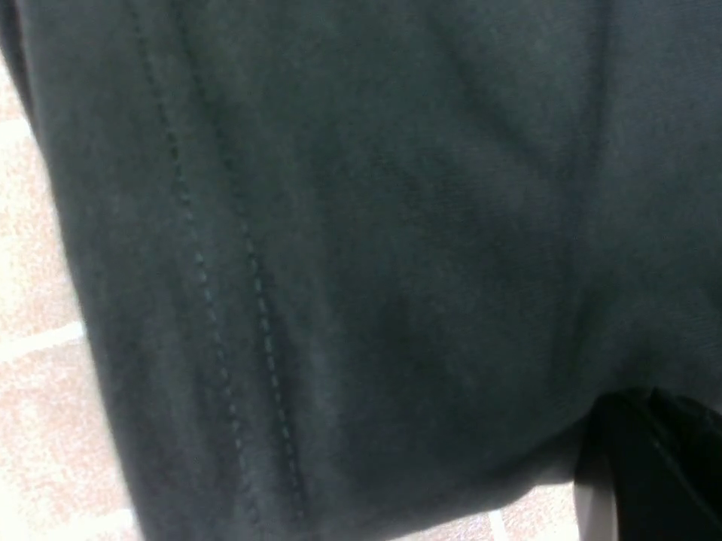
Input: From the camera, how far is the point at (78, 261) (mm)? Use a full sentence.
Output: From where the picture was taken, the point at (78, 261) is about 125 millimetres away.
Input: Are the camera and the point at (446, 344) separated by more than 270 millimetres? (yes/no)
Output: no
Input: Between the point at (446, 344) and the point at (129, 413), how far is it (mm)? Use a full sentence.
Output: The point at (129, 413) and the point at (446, 344) sit about 61 millimetres from each other.
